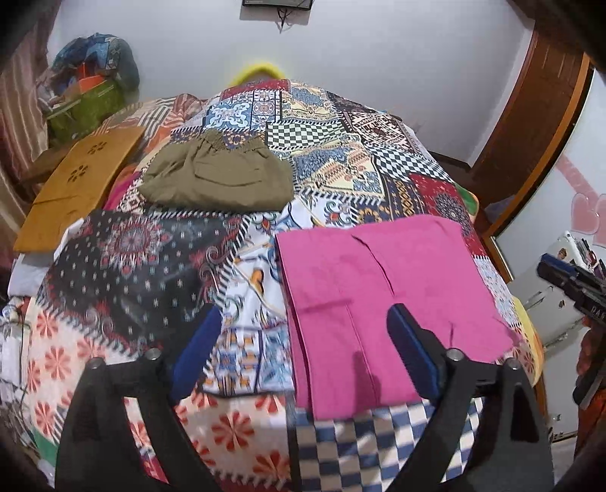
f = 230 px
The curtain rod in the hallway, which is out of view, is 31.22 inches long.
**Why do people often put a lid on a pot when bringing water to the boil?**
A lid keeps the heat in, so the water boils sooner.

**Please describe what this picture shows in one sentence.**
A gripper is held over a bed with a colourful patchwork cover, on which a pink garment, an olive garment and a mustard-coloured item are lying.

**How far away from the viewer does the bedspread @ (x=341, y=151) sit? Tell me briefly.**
The distance from the camera to the bedspread @ (x=341, y=151) is 41.3 cm.

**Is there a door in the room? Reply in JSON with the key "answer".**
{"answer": "yes"}

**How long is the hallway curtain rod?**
The hallway curtain rod is 31.22 inches long.

